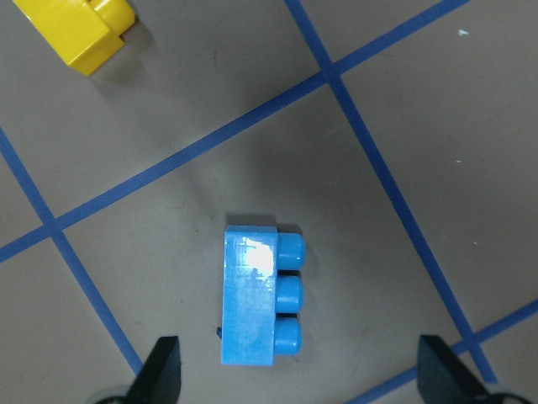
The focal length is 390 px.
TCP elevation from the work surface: 14cm.
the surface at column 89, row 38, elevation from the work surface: 3cm.
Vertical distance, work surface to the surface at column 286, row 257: 3cm.
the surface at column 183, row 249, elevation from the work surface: 0cm.
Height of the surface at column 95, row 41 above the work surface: 3cm.
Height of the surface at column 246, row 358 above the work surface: 3cm.
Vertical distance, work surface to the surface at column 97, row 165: 0cm.
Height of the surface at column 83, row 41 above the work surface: 3cm.
